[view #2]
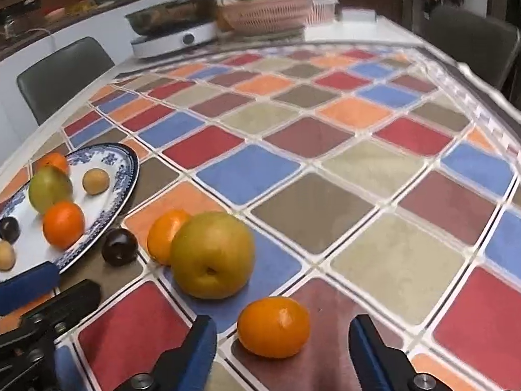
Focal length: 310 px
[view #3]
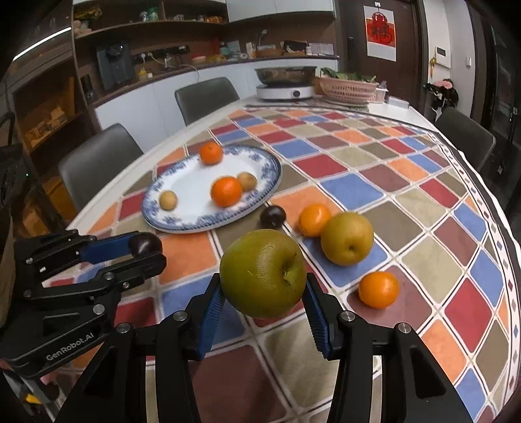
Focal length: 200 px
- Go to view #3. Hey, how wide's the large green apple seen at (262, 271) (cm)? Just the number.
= 4.5
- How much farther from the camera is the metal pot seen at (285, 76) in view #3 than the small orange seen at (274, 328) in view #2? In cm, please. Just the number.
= 46.0
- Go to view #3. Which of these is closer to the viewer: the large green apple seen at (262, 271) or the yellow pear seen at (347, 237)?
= large green apple
